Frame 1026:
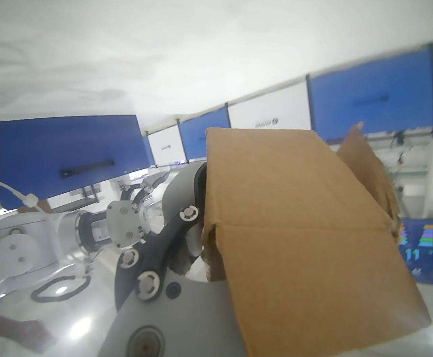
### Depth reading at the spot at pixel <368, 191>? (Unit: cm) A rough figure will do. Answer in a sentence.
The camera sees the spot at pixel <368, 191> at a depth of 8cm.

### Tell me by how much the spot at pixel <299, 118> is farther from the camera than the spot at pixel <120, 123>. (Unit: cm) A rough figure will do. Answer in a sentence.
The spot at pixel <299, 118> is farther from the camera than the spot at pixel <120, 123> by 209cm.

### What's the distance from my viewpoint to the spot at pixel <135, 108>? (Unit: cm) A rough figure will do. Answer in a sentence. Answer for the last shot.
The camera is separated from the spot at pixel <135, 108> by 43cm.

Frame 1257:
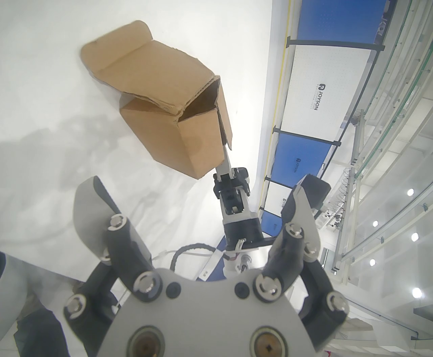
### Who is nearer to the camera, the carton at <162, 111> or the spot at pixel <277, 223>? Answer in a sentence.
For the carton at <162, 111> versus the spot at pixel <277, 223>, closer to the camera is the carton at <162, 111>.

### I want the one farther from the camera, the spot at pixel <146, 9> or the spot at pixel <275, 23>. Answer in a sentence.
In this photo, of the spot at pixel <146, 9> and the spot at pixel <275, 23>, the more distant one is the spot at pixel <275, 23>.

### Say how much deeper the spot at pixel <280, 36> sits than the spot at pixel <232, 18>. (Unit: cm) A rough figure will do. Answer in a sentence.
Measured from the camera, the spot at pixel <280, 36> sits behind the spot at pixel <232, 18> by 174cm.

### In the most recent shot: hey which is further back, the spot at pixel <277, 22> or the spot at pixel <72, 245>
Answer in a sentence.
Looking at the spot at pixel <277, 22> and the spot at pixel <72, 245>, the one further back is the spot at pixel <277, 22>.

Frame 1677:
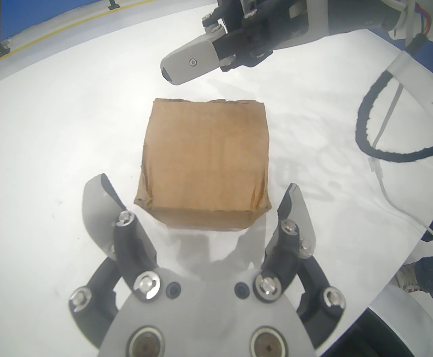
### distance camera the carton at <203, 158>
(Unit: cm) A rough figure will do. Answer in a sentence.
The carton at <203, 158> has a depth from the camera of 10cm.

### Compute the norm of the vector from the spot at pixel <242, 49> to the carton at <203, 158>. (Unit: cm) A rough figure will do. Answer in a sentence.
The distance from the spot at pixel <242, 49> to the carton at <203, 158> is 8cm.

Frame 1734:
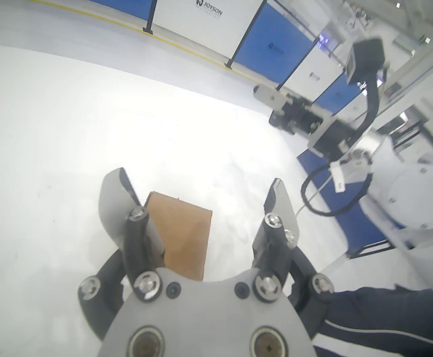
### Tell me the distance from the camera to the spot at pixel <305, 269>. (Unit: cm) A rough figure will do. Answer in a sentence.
The distance from the camera to the spot at pixel <305, 269> is 8cm.

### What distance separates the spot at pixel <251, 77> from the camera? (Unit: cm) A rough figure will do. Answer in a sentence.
The range from the camera to the spot at pixel <251, 77> is 330cm.

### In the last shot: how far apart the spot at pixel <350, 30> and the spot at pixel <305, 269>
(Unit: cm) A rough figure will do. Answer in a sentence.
The vector from the spot at pixel <350, 30> to the spot at pixel <305, 269> has a length of 573cm.

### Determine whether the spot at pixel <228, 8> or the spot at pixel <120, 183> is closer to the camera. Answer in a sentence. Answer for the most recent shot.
Of the spot at pixel <228, 8> and the spot at pixel <120, 183>, the lower depth value goes to the spot at pixel <120, 183>.

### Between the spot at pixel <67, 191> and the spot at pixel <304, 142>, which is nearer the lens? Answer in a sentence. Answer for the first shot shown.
Measured from the camera, the closer of the spot at pixel <304, 142> and the spot at pixel <67, 191> is the spot at pixel <304, 142>.

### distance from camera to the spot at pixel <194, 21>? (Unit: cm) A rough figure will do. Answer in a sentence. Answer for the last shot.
The spot at pixel <194, 21> has a depth from the camera of 228cm.

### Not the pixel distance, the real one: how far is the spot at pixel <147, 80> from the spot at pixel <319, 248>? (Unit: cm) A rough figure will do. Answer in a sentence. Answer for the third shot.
Taking depth into account, the spot at pixel <147, 80> and the spot at pixel <319, 248> are 33cm apart.

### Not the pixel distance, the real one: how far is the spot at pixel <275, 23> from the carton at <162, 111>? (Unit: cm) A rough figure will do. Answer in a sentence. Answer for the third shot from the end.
The vector from the spot at pixel <275, 23> to the carton at <162, 111> has a length of 254cm.

